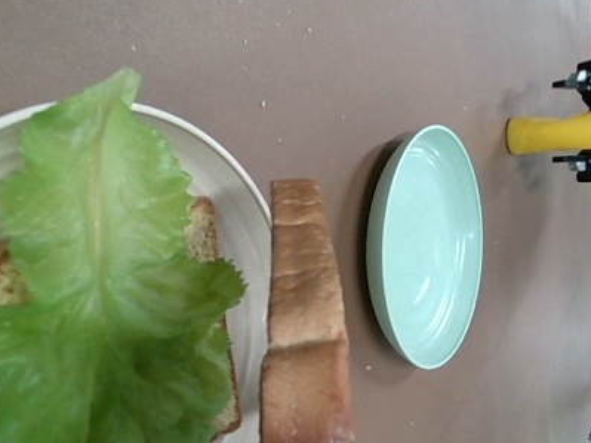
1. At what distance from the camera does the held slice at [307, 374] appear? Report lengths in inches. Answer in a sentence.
The distance between the lens and the held slice at [307, 374] is 5.0 inches.
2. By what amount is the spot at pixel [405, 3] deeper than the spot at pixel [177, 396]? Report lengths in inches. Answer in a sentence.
From the viewpoint, the spot at pixel [405, 3] is farther than the spot at pixel [177, 396] by approximately 9.8 inches.
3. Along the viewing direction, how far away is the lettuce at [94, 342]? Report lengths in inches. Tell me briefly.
The lettuce at [94, 342] sits 8.2 inches from the camera.
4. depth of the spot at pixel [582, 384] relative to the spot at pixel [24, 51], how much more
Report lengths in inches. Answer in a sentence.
The camera's distance to the spot at pixel [582, 384] is greater than its distance to the spot at pixel [24, 51] by 35.2 inches.
